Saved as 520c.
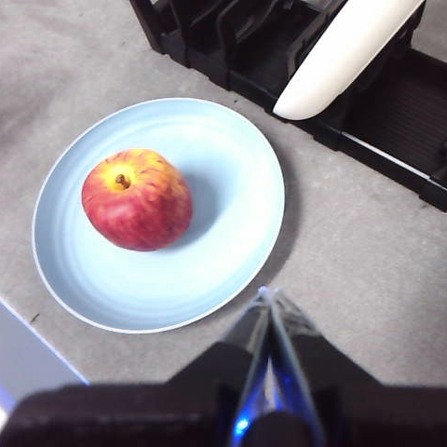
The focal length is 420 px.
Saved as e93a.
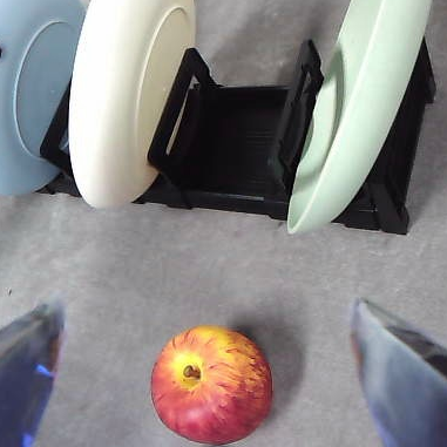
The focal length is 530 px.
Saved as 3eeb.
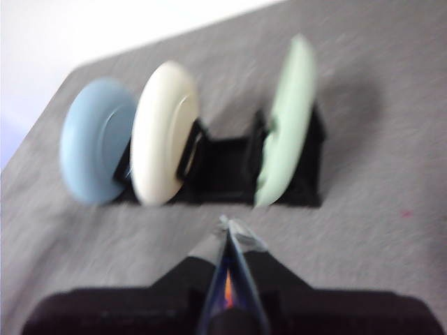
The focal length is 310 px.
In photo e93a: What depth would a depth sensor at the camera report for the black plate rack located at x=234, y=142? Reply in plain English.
Around 0.459 metres.
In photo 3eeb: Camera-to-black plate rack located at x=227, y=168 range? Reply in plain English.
I'd say 0.489 metres.
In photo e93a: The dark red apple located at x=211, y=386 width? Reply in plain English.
I'd put it at 0.077 metres.
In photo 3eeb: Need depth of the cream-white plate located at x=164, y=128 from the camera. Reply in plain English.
Roughly 0.361 metres from the viewpoint.
